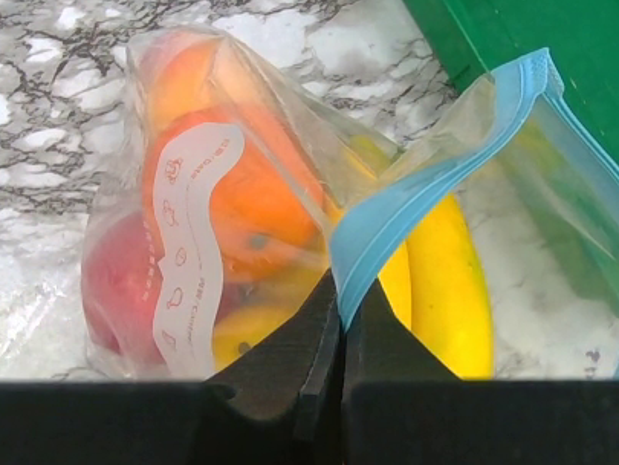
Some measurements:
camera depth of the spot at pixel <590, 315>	38.8 cm
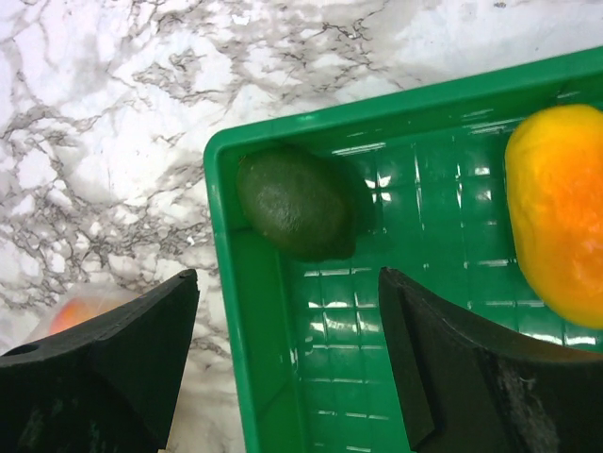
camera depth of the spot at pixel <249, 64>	28.1 cm
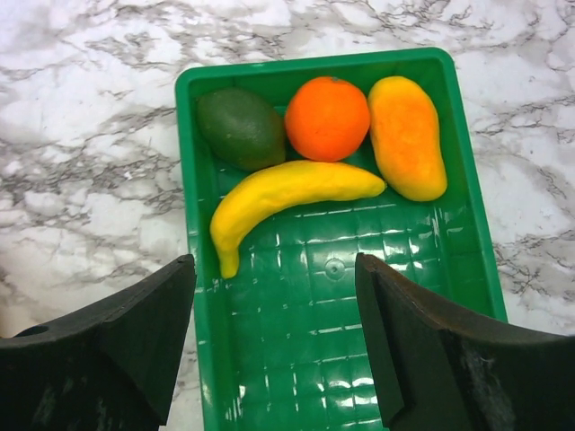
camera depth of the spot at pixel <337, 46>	37.8 cm
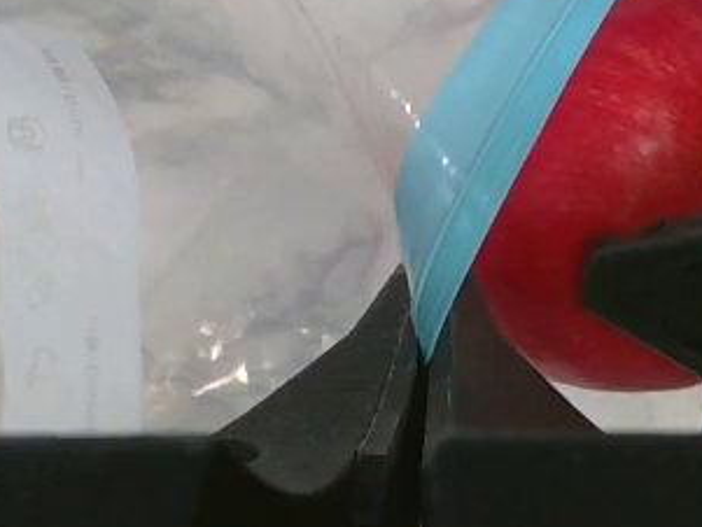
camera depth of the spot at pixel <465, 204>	11.3 cm
